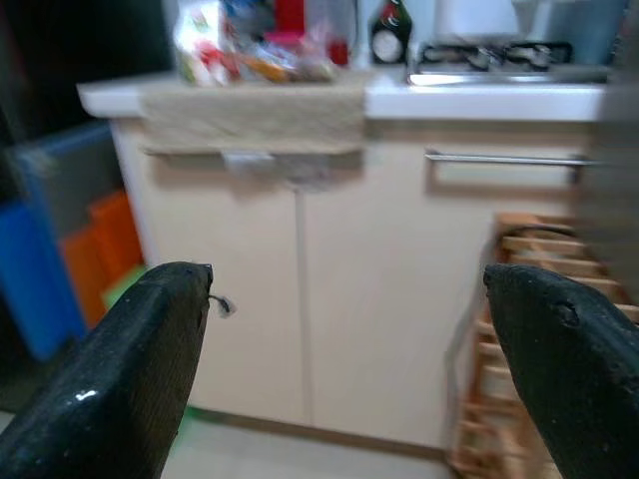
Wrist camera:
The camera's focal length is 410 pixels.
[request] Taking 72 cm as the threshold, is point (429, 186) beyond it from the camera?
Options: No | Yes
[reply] No
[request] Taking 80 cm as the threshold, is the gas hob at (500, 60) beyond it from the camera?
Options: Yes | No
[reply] No
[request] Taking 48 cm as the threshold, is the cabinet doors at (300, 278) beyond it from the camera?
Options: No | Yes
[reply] Yes
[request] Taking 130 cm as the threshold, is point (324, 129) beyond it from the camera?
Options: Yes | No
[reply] No
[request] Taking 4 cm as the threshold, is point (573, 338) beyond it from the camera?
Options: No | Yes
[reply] Yes
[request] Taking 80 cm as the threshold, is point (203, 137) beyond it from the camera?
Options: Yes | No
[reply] No
